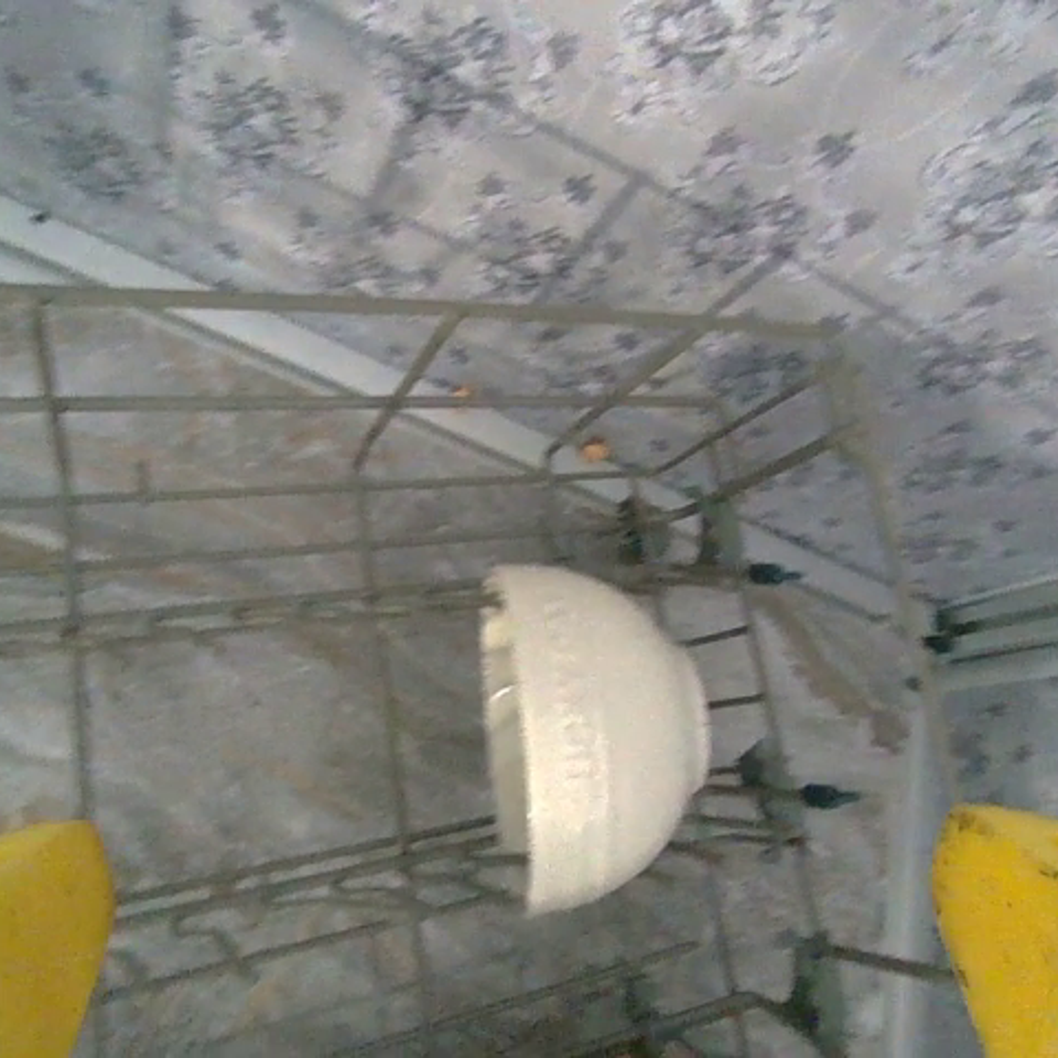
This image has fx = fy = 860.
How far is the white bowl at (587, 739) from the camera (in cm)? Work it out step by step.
True size ≈ 9.6 cm
Edges: (580, 574), (615, 890)
Size in pixels = √((615 - 580)² + (890 - 574)²) = 318 px
Distance = focal length · true size / size in pixels = 860 · 9.6 / 318 = 26.0 cm
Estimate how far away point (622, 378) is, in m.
0.408
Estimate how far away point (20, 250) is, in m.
0.377
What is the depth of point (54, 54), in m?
0.309
